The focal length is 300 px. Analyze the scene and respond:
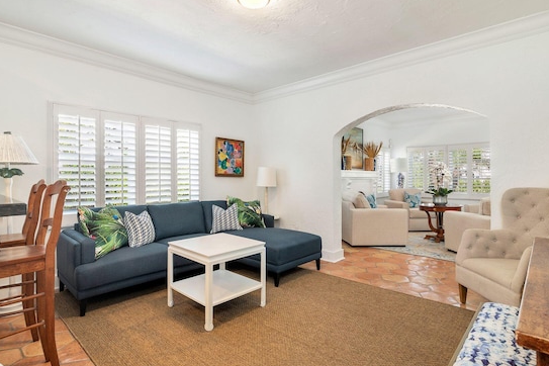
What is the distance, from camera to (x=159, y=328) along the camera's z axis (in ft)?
7.91

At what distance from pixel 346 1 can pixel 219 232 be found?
3043mm

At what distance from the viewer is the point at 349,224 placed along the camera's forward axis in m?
5.35

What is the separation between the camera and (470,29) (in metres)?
3.04

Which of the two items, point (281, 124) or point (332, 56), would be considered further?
point (281, 124)

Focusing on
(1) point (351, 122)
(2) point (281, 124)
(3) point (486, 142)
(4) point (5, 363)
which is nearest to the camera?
(4) point (5, 363)

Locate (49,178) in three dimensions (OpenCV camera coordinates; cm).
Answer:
(-243, -5, 310)

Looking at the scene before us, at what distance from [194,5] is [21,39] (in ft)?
6.31

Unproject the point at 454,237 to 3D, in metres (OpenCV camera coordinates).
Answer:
(2.82, 0.85, 4.81)

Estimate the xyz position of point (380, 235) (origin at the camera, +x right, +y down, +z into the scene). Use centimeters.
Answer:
(183, 90, 524)

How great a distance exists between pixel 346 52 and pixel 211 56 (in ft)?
5.29

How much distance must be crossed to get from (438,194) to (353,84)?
2.80m

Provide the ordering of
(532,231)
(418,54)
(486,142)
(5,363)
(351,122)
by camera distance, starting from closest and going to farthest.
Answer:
1. (5,363)
2. (532,231)
3. (418,54)
4. (351,122)
5. (486,142)

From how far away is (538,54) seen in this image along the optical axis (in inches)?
112

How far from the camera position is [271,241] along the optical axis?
3.56 metres

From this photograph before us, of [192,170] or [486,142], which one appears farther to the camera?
[486,142]

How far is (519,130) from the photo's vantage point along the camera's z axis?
295 centimetres

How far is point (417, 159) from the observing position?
8.21 metres

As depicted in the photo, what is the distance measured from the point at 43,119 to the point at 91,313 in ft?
6.78

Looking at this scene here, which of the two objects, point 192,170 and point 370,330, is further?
point 192,170

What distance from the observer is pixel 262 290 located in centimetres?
284

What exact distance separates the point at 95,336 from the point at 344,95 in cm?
388

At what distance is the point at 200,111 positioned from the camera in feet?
14.9
